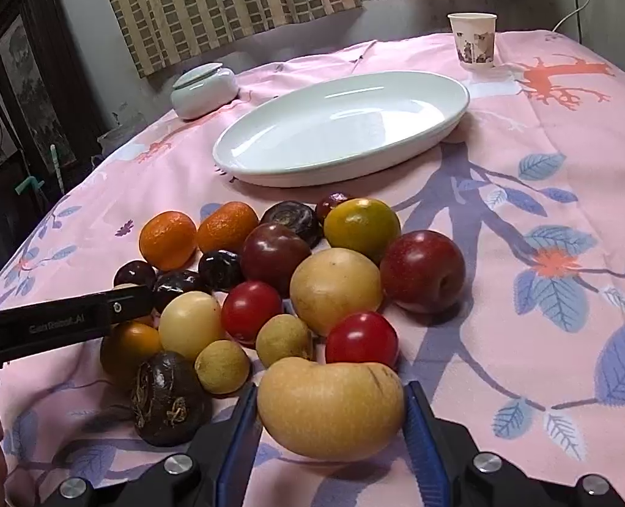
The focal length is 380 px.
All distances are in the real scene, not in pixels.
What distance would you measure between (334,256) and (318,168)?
10.3 cm

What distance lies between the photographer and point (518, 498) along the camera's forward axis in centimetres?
5.3

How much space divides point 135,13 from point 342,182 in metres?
1.490

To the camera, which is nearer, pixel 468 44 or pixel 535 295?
pixel 535 295

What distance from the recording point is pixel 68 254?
39.0 centimetres

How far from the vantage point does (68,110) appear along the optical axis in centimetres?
144.3

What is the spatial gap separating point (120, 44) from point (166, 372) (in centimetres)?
176.6

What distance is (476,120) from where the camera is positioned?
12.66 inches

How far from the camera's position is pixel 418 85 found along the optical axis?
0.389 metres

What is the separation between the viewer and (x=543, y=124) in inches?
11.18

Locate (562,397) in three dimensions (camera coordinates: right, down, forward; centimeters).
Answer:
(9.7, 5.4, 11.4)

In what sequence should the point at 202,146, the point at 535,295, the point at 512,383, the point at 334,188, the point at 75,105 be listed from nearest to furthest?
the point at 512,383, the point at 535,295, the point at 334,188, the point at 202,146, the point at 75,105

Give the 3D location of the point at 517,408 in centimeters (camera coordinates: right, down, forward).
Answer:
(7.9, 5.8, 12.0)

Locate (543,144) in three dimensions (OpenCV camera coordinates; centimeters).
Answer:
(18.6, -9.5, 25.8)

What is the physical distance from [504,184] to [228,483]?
0.245 metres

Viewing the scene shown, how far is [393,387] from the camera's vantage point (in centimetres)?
10.0

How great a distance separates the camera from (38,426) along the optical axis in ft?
0.546

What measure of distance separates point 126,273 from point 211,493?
0.758 feet

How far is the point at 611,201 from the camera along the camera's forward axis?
0.616 feet

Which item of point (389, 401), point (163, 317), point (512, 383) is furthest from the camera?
point (163, 317)

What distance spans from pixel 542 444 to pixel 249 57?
4.874ft

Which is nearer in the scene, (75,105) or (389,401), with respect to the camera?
(389,401)

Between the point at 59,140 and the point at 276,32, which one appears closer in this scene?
the point at 276,32
